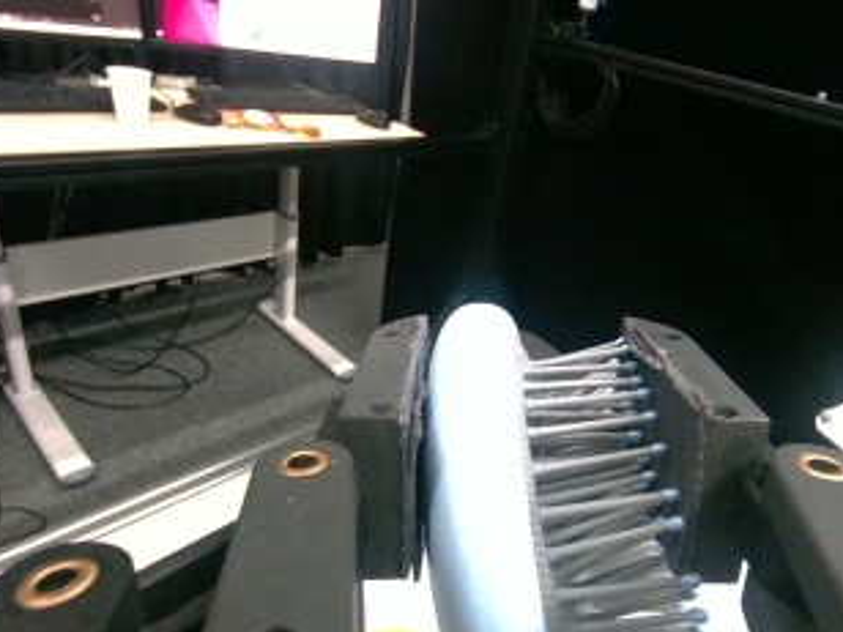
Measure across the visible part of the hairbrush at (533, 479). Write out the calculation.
Physical size ≈ 3.5 cm
Edges: (425, 482), (657, 477)
Apparent size = √((657 − 425)² + (482 − 477)²) = 232 px
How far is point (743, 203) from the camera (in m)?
1.205
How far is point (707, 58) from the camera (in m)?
1.189
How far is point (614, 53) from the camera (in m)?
1.301
